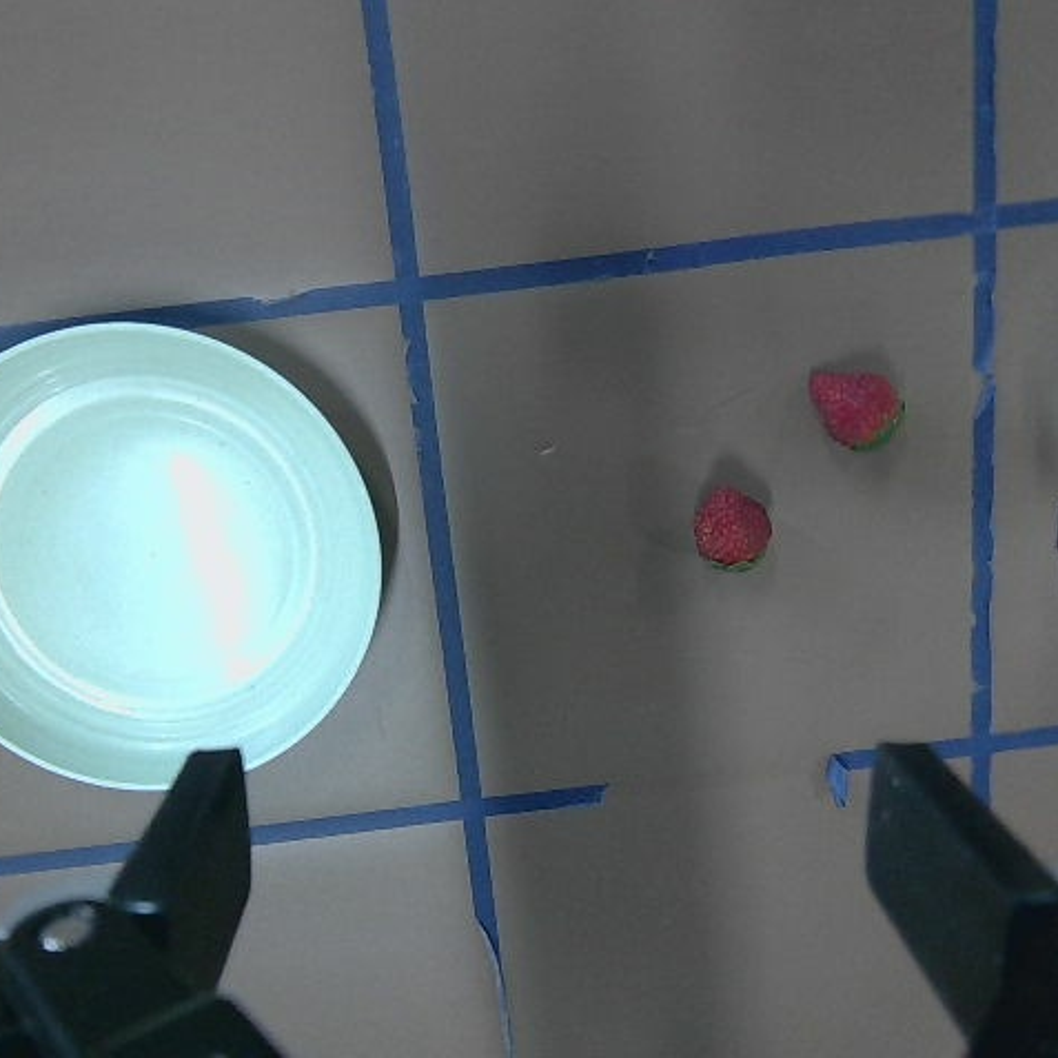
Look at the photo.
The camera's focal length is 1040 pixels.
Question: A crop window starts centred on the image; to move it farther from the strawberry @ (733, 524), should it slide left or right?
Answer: left

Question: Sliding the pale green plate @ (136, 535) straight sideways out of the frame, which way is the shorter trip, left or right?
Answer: left

